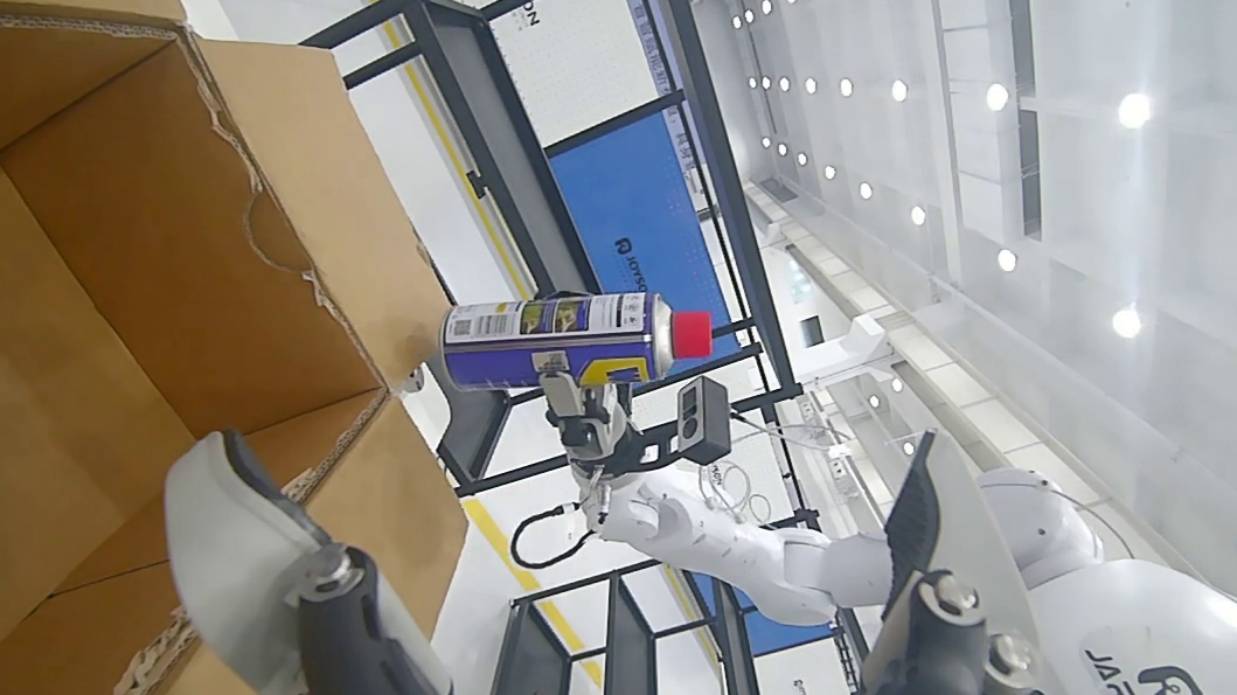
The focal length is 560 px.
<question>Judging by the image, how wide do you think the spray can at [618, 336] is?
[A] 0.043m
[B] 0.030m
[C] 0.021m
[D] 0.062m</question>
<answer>D</answer>
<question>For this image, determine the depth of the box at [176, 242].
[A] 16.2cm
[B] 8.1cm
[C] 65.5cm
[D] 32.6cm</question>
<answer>D</answer>
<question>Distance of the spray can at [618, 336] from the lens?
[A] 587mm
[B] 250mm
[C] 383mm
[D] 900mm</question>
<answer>C</answer>
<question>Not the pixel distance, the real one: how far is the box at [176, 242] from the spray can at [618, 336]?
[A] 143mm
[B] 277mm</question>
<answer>B</answer>
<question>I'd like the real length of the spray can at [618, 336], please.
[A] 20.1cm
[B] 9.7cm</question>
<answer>A</answer>
